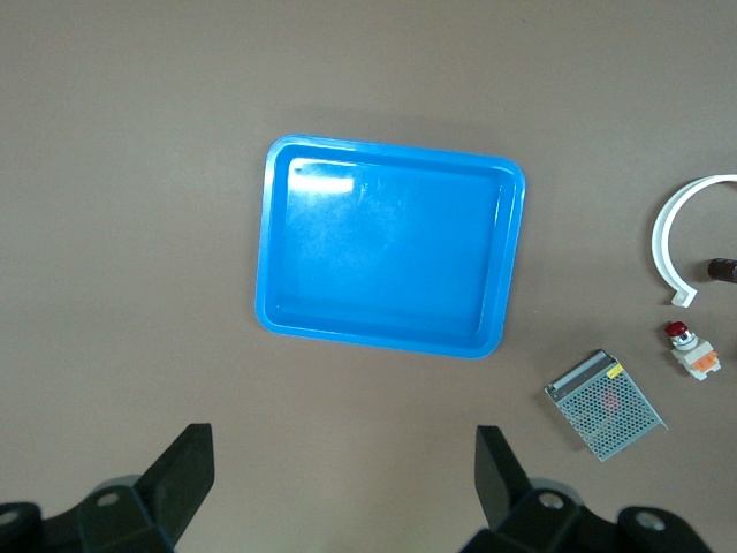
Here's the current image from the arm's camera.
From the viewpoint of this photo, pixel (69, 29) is 0.584 meters away.
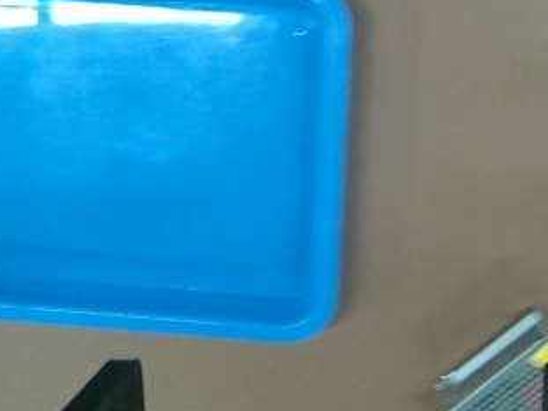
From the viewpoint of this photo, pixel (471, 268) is 0.503 meters away.
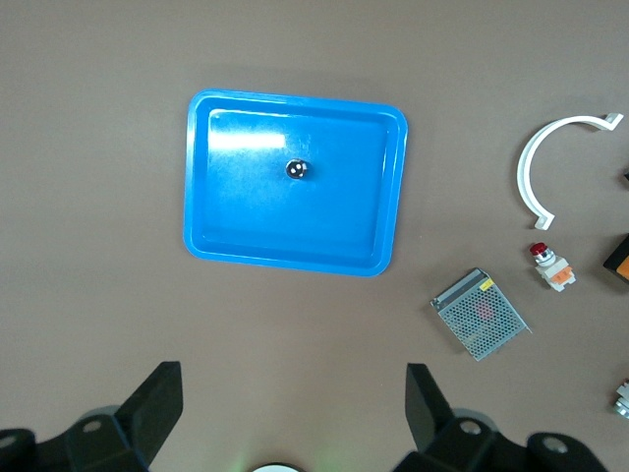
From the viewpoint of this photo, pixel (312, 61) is 0.582 meters away.
